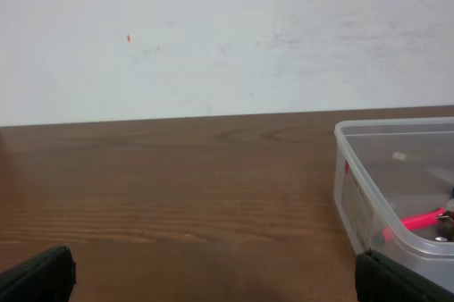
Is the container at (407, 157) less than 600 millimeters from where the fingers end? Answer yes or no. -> Yes
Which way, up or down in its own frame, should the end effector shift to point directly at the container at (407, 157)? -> Down
